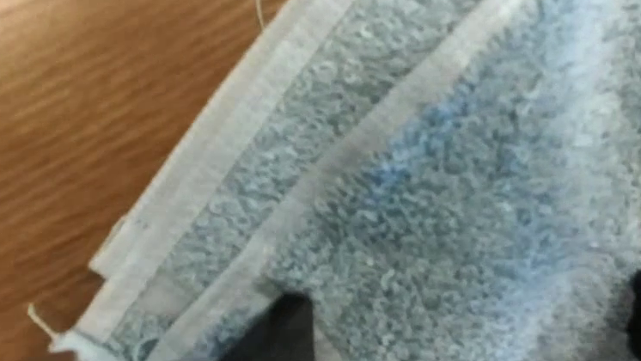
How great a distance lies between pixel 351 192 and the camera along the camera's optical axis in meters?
0.139

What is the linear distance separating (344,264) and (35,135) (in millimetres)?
70

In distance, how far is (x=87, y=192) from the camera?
13.8cm

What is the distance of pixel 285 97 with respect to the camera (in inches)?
5.40

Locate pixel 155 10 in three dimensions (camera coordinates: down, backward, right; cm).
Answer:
(-3.5, -13.5, -3.4)

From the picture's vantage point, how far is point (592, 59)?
0.141 meters

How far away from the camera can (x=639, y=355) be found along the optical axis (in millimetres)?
143

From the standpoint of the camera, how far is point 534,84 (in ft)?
0.451

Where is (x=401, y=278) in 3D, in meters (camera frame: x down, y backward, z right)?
(0.023, -0.143, 0.019)

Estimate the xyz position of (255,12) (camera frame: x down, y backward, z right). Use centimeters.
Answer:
(-3.5, -13.8, -1.3)

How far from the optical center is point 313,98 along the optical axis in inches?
5.40

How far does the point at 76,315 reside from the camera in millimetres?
142

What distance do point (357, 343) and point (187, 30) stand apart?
0.258ft

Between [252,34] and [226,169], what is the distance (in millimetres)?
29

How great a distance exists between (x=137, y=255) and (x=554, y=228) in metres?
0.095

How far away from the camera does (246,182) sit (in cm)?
13.9
